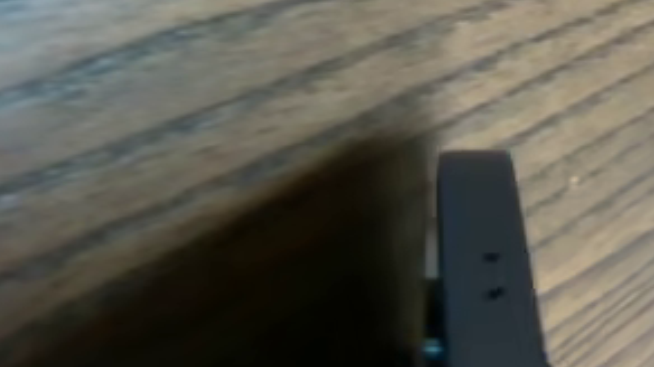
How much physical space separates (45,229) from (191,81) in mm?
17

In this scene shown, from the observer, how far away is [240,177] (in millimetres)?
74

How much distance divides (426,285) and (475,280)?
0.03 meters

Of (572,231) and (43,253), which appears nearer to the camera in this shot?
(43,253)

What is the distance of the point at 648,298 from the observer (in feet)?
0.49

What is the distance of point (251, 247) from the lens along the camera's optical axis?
79mm

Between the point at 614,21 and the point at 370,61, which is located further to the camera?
the point at 614,21

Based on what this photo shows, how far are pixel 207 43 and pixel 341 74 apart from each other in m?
0.02

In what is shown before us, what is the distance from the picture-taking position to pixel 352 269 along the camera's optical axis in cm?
8.9

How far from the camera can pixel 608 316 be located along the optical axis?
14.0cm

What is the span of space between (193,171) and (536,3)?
4.8 centimetres

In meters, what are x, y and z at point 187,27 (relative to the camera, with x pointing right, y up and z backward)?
(-0.012, 0.013, -0.064)

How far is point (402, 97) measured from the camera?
0.270ft

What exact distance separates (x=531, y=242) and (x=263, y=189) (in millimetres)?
53

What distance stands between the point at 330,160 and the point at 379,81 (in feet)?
0.03

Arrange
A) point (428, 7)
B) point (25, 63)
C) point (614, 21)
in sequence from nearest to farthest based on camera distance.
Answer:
point (25, 63), point (428, 7), point (614, 21)

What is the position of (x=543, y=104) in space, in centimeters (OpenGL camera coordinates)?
(3.0, 1.1, -9.9)

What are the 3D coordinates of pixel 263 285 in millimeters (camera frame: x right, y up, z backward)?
(-6, -11, -82)

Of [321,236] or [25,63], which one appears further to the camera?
[321,236]

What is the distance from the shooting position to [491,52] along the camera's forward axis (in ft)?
0.29

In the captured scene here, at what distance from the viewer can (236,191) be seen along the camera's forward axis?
0.245ft

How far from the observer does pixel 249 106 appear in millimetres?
71

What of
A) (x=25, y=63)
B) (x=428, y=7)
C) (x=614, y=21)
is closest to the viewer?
(x=25, y=63)
